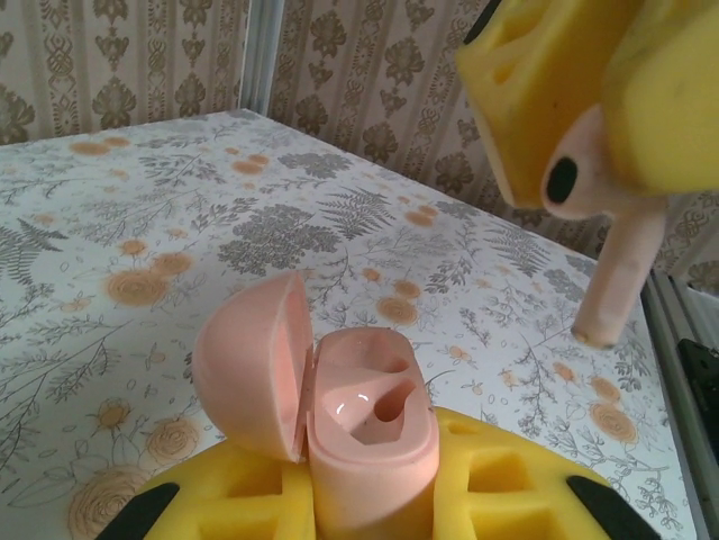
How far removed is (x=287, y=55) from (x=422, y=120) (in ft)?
0.91

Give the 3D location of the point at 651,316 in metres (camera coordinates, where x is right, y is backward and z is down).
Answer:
(0.366, -0.551, 0.058)

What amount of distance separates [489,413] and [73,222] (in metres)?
0.39

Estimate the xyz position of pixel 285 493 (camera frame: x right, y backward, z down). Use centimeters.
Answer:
(-1.1, -6.0, 3.1)

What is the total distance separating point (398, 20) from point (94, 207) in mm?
523

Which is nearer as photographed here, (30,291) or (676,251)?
(30,291)

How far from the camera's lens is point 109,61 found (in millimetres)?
546

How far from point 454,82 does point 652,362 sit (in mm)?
478

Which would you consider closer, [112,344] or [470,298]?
[112,344]

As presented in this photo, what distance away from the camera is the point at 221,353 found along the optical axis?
6.2 centimetres

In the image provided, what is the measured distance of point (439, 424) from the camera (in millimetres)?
77

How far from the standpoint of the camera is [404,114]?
28.83 inches

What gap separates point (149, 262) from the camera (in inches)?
14.54

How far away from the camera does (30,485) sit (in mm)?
209

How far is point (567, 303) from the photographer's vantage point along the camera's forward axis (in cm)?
51.1

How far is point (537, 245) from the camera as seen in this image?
2.070 ft
